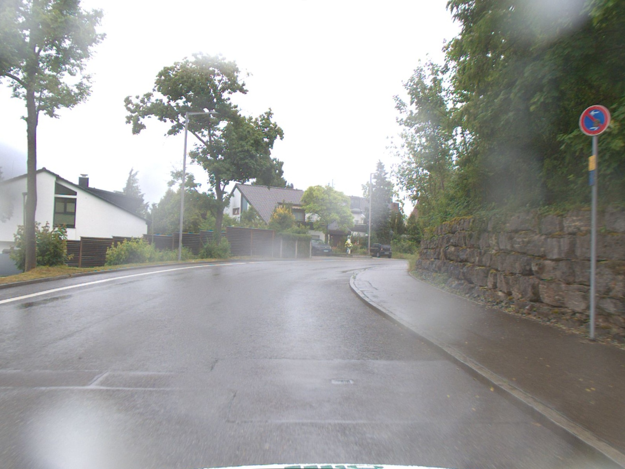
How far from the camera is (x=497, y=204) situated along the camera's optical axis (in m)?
17.5

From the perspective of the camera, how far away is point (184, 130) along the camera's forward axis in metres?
40.7

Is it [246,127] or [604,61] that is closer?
[604,61]

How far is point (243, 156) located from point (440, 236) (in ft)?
61.0

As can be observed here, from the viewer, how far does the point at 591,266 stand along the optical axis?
1044 cm

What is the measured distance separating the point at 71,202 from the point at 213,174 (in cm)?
1356

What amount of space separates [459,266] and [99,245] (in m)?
30.5

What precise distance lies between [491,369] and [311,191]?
60.4 meters

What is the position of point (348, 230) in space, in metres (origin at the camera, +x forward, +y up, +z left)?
(67.34, 0.38, -3.81)

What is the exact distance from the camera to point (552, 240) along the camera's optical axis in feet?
38.4

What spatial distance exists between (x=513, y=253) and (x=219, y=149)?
2939cm

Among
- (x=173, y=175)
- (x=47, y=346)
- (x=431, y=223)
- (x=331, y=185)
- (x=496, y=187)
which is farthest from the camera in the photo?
(x=331, y=185)

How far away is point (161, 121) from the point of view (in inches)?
1630

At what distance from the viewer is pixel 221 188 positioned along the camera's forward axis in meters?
41.9

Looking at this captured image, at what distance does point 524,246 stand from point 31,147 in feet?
53.7

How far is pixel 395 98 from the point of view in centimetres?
2725

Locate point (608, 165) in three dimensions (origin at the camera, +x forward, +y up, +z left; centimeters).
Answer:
(963, 99, -448)

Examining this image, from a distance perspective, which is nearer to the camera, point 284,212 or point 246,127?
point 246,127

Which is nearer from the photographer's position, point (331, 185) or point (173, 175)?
point (173, 175)

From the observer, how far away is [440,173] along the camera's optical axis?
27229mm

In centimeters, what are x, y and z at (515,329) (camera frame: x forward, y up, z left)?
(990, -142, -316)

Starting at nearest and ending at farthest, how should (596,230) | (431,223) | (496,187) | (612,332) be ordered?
(612,332) < (596,230) < (496,187) < (431,223)

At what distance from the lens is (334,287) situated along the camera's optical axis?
63.3 feet
